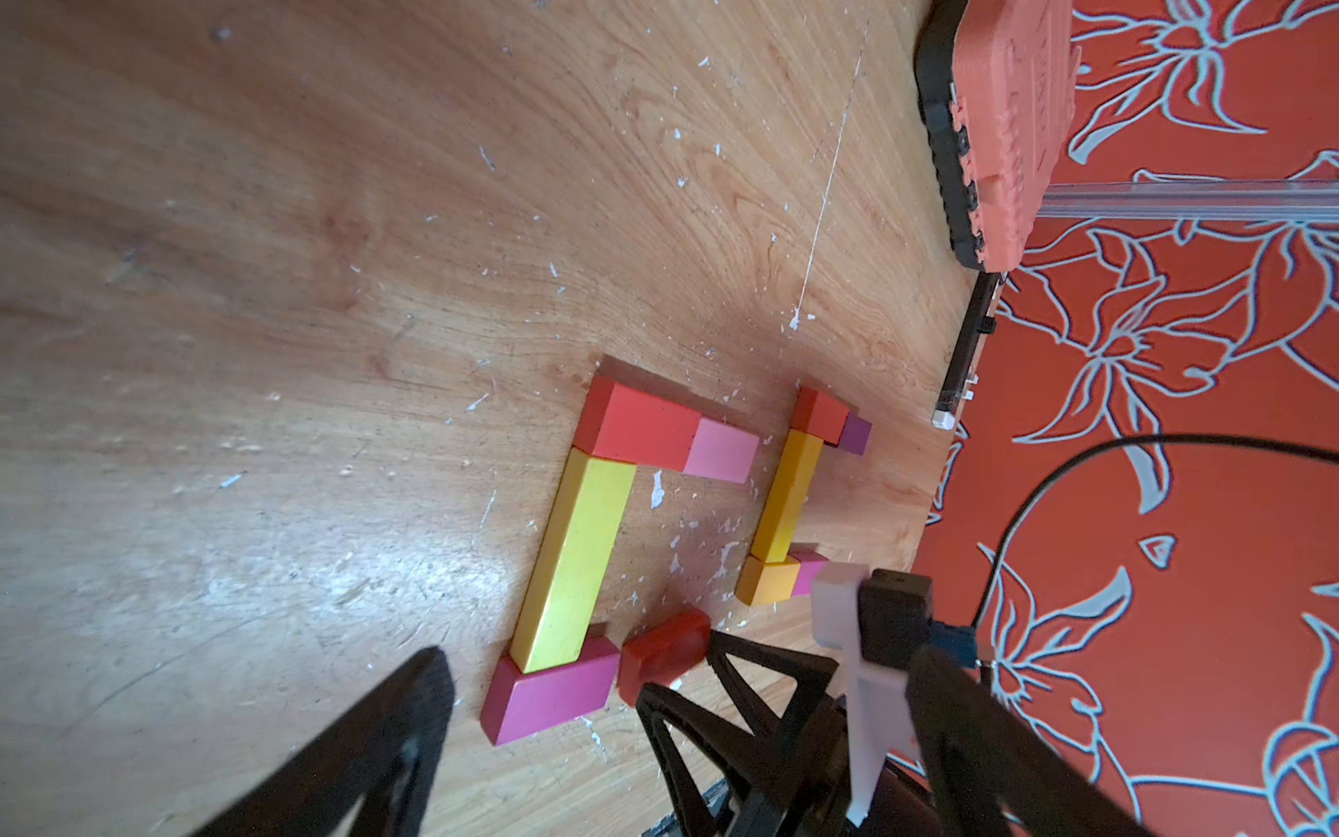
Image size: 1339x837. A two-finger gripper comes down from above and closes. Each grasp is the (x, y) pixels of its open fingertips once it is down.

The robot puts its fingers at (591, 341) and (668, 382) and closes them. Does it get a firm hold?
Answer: No

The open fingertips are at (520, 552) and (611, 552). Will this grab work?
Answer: Yes

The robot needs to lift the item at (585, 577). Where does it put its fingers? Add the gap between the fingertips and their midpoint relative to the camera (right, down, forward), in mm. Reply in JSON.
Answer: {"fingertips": [[513, 475], [620, 580]], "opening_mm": 90, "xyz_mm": [-45, 54, 209]}

